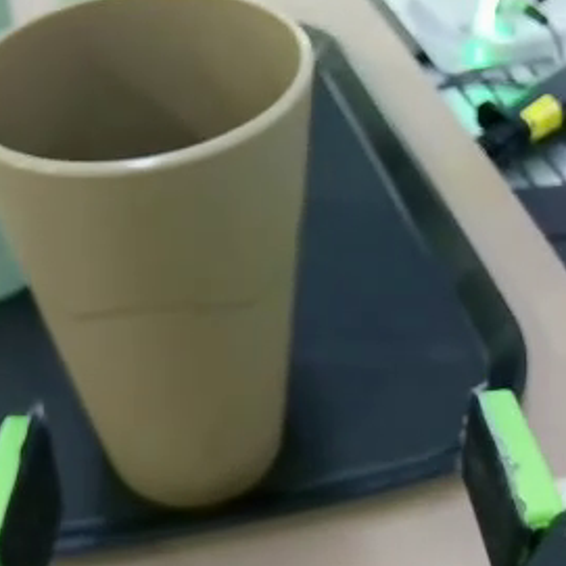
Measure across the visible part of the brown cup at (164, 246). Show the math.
Real size ≈ 7.5 cm
Endpoints: (6, 237), (298, 255)
Apparent size = √((298 - 6)² + (255 - 237)²) = 293 px
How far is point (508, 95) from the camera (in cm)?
68.6
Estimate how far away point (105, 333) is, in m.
0.185
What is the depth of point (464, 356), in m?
0.291
